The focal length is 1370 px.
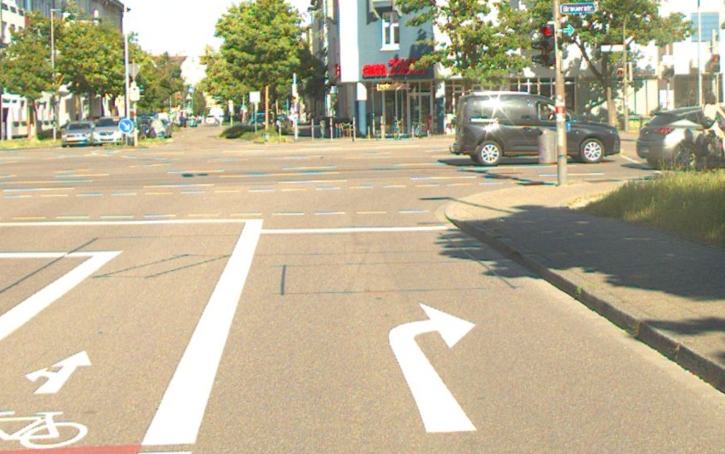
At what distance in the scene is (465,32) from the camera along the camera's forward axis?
63.3 m

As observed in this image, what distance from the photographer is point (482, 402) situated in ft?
25.0

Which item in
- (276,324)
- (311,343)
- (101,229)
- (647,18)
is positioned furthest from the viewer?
(647,18)

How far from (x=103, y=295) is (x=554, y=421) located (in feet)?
21.6

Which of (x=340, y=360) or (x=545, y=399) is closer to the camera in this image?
(x=545, y=399)

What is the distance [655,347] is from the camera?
360 inches

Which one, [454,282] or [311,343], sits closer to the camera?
[311,343]

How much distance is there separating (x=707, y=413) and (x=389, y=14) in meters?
69.9

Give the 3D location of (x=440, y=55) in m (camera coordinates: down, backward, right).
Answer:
(-8.04, -67.56, 3.84)

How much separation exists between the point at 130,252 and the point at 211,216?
5.38 metres

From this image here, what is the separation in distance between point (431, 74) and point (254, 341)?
2568 inches

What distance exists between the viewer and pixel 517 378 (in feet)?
27.1

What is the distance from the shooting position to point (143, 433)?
7.11 metres

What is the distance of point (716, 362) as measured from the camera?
812cm

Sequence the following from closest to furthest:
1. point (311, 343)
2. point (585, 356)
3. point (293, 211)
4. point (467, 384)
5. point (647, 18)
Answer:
point (467, 384) → point (585, 356) → point (311, 343) → point (293, 211) → point (647, 18)

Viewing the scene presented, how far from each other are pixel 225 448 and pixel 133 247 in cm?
1104

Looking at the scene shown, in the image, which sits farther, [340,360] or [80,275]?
[80,275]

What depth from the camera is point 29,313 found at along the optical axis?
11680mm

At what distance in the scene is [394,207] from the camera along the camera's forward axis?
78.7ft

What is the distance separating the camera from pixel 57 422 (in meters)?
7.44

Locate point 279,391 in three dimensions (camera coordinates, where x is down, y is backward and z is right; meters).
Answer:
(0.90, -8.16, -0.48)

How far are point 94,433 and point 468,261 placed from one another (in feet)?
27.3

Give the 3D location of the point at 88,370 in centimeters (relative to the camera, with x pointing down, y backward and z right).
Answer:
(84, -885, -169)
